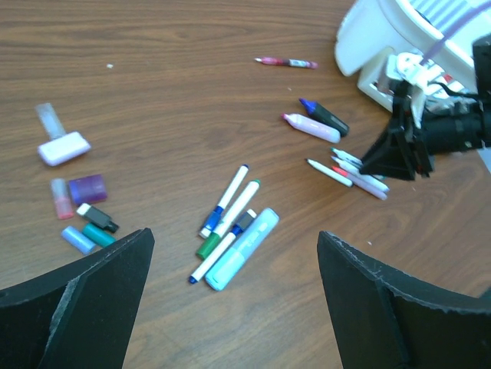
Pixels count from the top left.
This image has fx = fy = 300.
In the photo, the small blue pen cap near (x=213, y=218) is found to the left of the gripper.
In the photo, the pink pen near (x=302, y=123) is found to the right of the gripper.
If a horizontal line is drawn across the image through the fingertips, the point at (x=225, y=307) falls below it.
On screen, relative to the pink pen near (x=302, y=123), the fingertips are lower.
